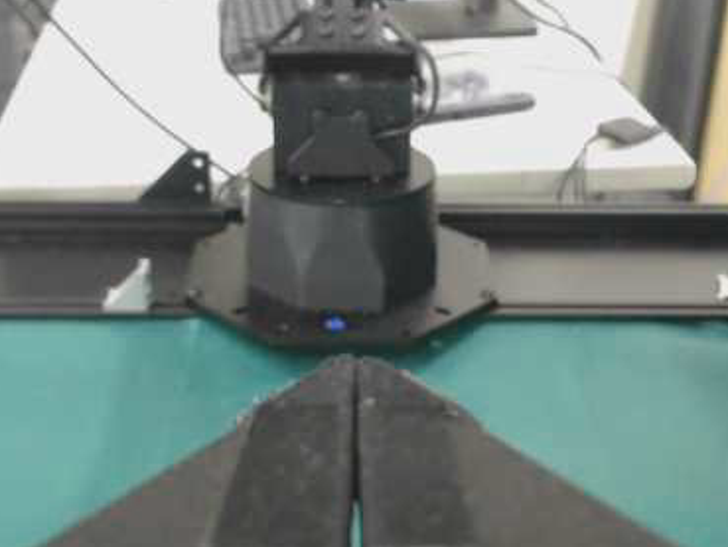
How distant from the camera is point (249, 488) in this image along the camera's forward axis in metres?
0.109

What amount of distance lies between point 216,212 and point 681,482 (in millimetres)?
406

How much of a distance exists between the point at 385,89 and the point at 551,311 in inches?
7.31

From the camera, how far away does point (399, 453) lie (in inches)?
4.68

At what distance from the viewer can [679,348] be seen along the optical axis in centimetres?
78.9

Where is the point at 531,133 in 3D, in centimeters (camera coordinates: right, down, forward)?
(15.0, -12.5, 115.6)

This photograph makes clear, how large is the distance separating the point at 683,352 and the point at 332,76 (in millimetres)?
271

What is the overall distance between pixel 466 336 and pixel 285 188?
145mm

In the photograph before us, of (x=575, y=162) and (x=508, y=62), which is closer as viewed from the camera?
(x=575, y=162)

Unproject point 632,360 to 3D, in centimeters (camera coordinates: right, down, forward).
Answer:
(16.2, 5.3, 77.6)

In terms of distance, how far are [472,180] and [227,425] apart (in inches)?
17.36

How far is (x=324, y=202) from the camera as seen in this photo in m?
0.754

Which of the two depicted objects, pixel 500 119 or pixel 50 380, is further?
pixel 500 119

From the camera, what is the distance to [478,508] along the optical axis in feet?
0.345

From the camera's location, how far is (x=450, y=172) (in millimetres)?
1069

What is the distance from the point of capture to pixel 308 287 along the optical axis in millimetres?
778

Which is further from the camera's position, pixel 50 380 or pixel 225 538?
pixel 50 380

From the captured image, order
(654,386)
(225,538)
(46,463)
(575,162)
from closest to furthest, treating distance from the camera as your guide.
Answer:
(225,538), (46,463), (654,386), (575,162)

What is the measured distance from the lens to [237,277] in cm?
82.8

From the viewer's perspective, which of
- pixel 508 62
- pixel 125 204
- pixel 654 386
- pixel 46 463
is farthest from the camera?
pixel 508 62

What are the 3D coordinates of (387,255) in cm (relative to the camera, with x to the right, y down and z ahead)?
(1.4, -1.1, 77.5)

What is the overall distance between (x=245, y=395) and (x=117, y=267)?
0.195 metres

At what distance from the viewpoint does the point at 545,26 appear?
4.797ft
